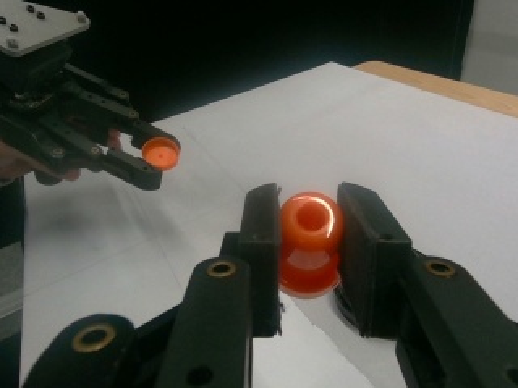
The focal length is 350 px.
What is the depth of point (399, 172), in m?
0.335
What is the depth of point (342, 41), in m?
0.960
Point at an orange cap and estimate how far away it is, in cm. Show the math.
Position in the image: (161, 147)
Endpoints: (143, 154), (178, 154)
Size in the image = 178 − 143 = 35 px
Physical size ≈ 2.5 cm
Depth = focal length × physical size ÷ size in the image = 350 × 2.5 ÷ 35 = 25.0 cm
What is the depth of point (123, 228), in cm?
32.3
